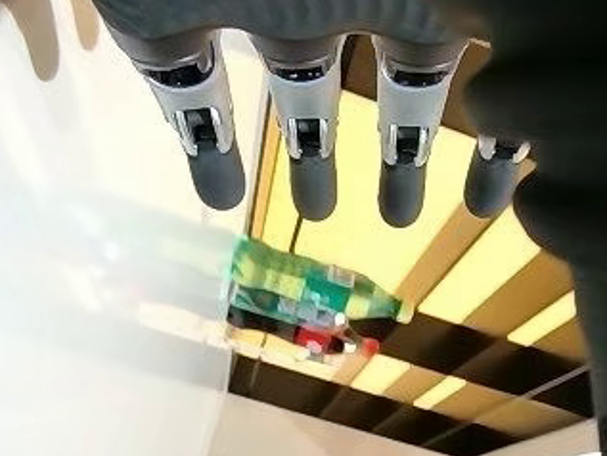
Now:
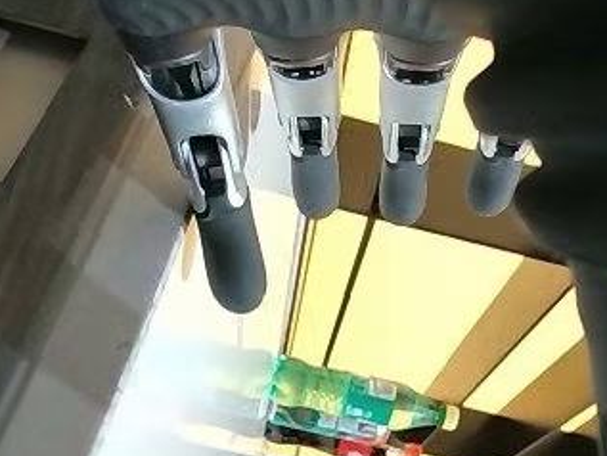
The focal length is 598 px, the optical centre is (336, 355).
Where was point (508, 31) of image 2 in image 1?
on the gripper
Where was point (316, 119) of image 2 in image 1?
on the gripper
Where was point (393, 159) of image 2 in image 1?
on the gripper
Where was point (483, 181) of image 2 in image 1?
on the gripper
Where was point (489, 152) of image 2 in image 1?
on the gripper
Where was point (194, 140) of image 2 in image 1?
on the gripper
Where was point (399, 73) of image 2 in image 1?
on the gripper
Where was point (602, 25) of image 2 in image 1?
on the gripper
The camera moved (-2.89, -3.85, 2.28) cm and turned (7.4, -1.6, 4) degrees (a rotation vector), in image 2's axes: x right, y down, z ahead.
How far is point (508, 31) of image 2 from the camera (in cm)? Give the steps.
Match in image 1: it moves with the camera, so can't triangulate
Depth by eye ≈ 5.8 cm
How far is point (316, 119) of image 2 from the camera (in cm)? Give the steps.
Match in image 1: it moves with the camera, so can't triangulate
Depth by eye ≈ 15.4 cm
